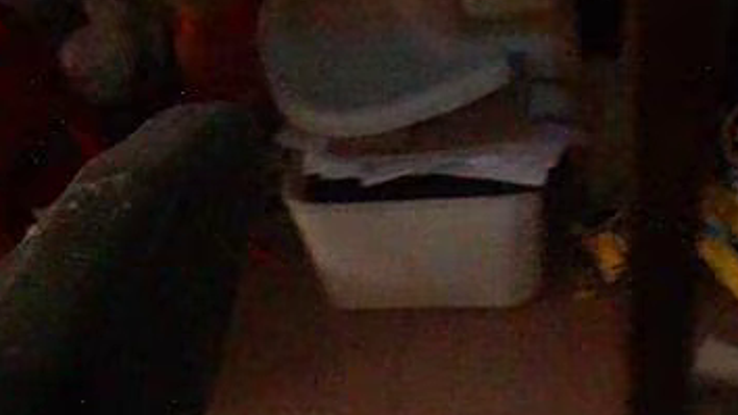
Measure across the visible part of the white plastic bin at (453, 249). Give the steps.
Actual span ≈ 27.1 cm
Opposite edges: (304, 242), (540, 254)
Span in the image = √((540 - 304)² + (254 - 242)²) = 236 px
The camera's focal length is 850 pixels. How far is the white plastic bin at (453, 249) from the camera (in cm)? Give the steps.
Distance from the camera = focal length × actual span / span in the image = 850 × 27.1 / 236 = 97.6 cm
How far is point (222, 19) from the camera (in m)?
1.180
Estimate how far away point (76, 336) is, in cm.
6.0
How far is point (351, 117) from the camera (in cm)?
94.0
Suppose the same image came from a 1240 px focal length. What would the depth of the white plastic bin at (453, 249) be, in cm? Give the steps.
Distance from the camera = focal length × actual span / span in the image = 1240 × 27.1 / 236 = 142.4 cm
